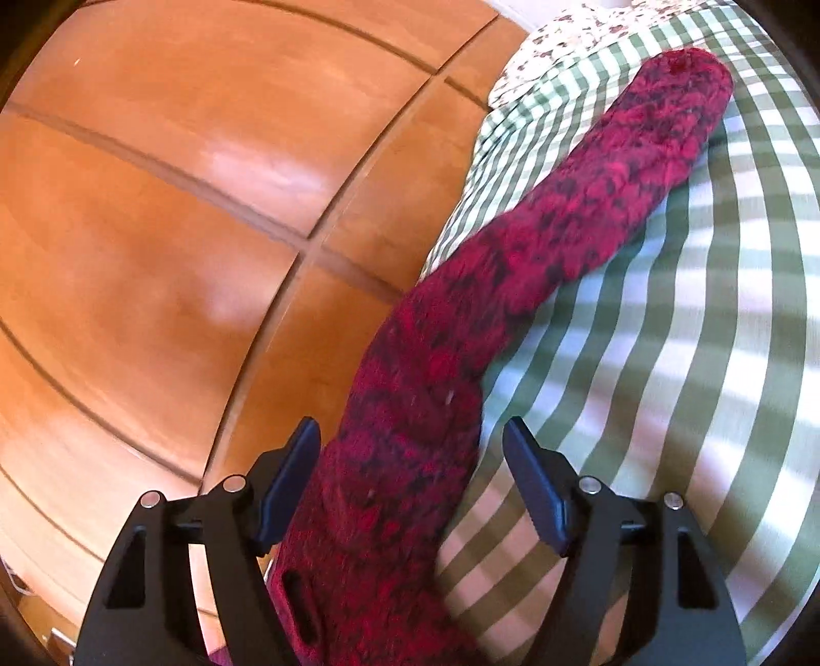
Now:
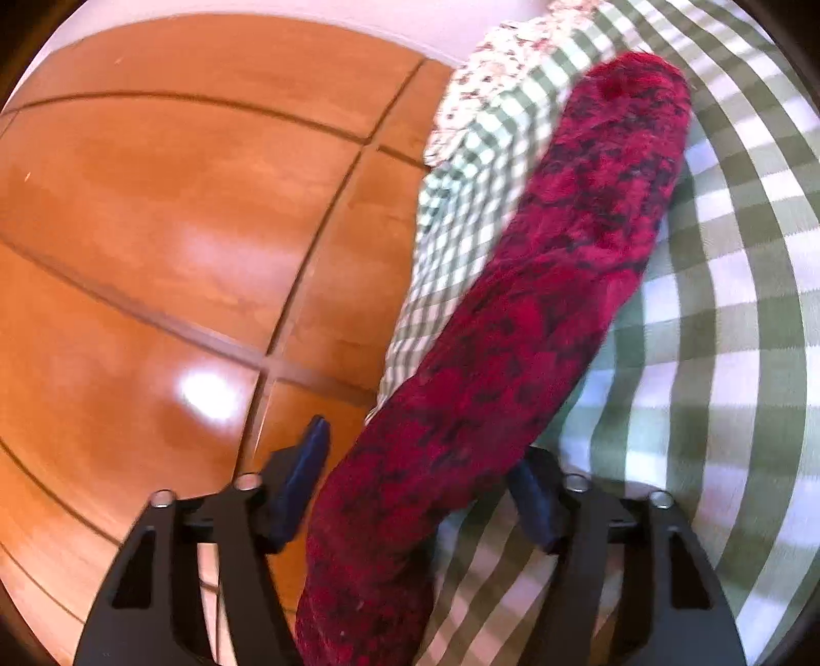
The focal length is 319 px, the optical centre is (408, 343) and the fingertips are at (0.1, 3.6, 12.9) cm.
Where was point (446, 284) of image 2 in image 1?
[505, 191]
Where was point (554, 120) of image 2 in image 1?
[623, 84]
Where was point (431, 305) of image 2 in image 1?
[488, 206]
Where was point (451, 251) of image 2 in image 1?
[513, 168]
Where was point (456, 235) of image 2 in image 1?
[519, 156]
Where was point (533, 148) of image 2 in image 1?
[602, 102]
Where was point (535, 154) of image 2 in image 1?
[603, 106]
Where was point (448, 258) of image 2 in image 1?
[509, 173]
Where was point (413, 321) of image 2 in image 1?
[466, 220]
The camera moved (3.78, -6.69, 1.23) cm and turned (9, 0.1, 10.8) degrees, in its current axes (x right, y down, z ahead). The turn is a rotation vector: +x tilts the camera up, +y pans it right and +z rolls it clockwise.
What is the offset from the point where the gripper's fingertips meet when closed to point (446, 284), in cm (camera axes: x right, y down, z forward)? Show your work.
Match in image 1: (505, 191)
Lens distortion: too large to triangulate
Depth by eye ≈ 30.1 cm
Right of the camera = (x − centre x) × depth ÷ focal length = (446 − 408) × 30.1 ÷ 319 = 3.6 cm
Down from the camera = (y − centre y) × depth ÷ focal length = (284 − 343) × 30.1 ÷ 319 = -5.6 cm
Offset = (right, down, depth) − fingertips = (3.6, -5.6, 30.1) − (0.1, 3.6, 12.9) = (3.5, -9.2, 17.2) cm
If I closed now, would that point be between the fingertips? no
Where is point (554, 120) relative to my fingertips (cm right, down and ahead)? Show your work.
Match in image 1: (623, 84)
Lens distortion: too large to triangulate
Depth by eye ≈ 19.6 cm
Right of the camera ≈ 12.2 cm
Down from the camera ≈ -18.6 cm
Offset = (right, down, depth) − fingertips = (12.2, -18.6, 19.6) − (0.1, 3.6, 12.9) = (12.1, -22.2, 6.7) cm
If I closed now, would that point be between the fingertips? no
